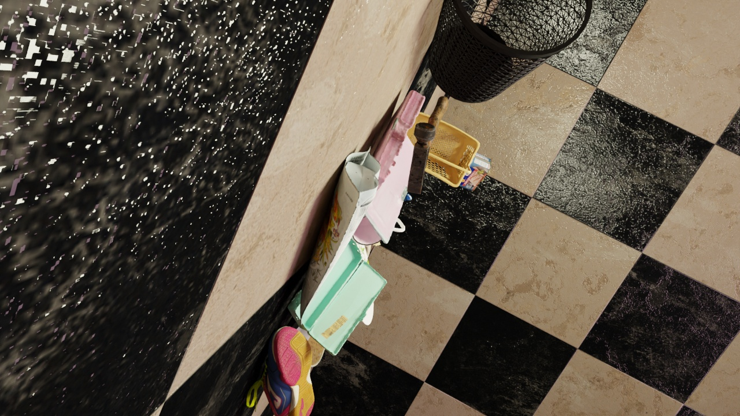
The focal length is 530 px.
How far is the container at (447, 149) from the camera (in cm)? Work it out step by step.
Edge pixels: (407, 134), (470, 169)
Real size ≈ 17.1 cm
Size in pixels = √((470 − 407)² + (169 − 134)²) = 72 px
Depth = focal length × real size / size in pixels = 530 × 17.1 / 72 = 125.9 cm
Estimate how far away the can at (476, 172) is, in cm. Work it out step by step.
Edge pixels: (485, 156), (468, 190)
Real size ≈ 9.4 cm
Size in pixels = √((485 − 468)² + (190 − 156)²) = 38 px
Depth = focal length × real size / size in pixels = 530 × 9.4 / 38 = 131.1 cm
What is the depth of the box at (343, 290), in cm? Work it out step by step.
Edge pixels: (364, 250), (297, 325)
Real size ≈ 18.5 cm
Size in pixels = √((364 − 297)² + (325 − 250)²) = 101 px
Depth = focal length × real size / size in pixels = 530 × 18.5 / 101 = 97.1 cm
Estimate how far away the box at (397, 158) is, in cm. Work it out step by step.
Edge pixels: (412, 90), (383, 243)
Real size ≈ 26.8 cm
Size in pixels = √((412 − 383)² + (243 − 90)²) = 156 px
Depth = focal length × real size / size in pixels = 530 × 26.8 / 156 = 91.1 cm
